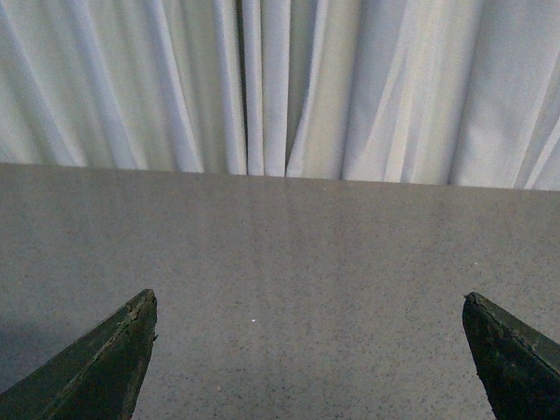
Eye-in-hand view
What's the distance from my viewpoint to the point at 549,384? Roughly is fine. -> 70 millimetres or so.
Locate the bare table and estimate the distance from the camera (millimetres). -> 288,270, 454 millimetres
